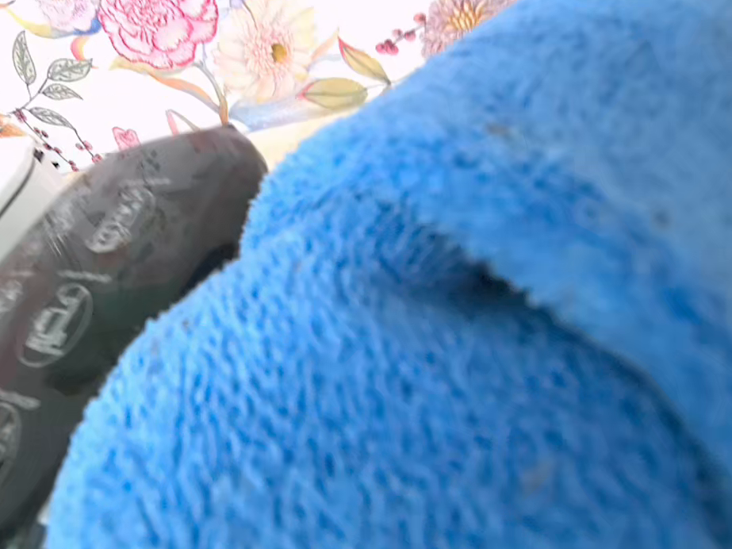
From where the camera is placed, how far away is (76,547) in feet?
0.151

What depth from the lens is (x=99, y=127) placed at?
65.6 centimetres

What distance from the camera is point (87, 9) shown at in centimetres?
51.2

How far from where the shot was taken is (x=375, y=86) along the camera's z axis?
0.551 m

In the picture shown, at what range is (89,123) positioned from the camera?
0.656 m

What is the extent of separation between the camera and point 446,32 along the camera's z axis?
1.636 ft

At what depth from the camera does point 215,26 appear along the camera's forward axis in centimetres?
51.5

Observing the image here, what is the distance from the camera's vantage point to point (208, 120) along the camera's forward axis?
0.621 m
